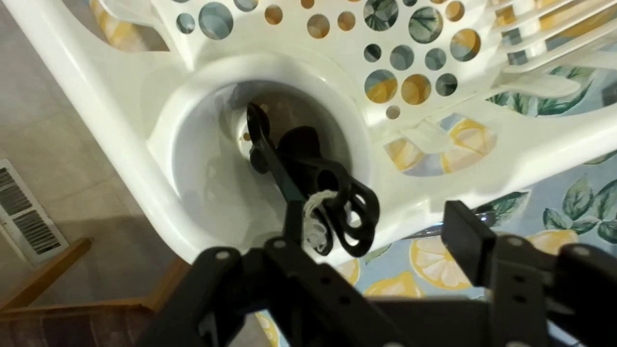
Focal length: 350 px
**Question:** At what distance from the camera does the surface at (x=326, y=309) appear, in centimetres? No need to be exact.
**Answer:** 8

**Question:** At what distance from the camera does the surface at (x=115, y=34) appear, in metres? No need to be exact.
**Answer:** 0.27

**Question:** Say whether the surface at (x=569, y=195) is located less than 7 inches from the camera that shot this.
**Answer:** No

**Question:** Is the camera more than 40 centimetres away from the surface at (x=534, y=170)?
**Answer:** No

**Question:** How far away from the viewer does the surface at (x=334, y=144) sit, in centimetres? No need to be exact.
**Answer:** 20

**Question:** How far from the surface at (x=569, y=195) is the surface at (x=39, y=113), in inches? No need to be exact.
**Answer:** 50

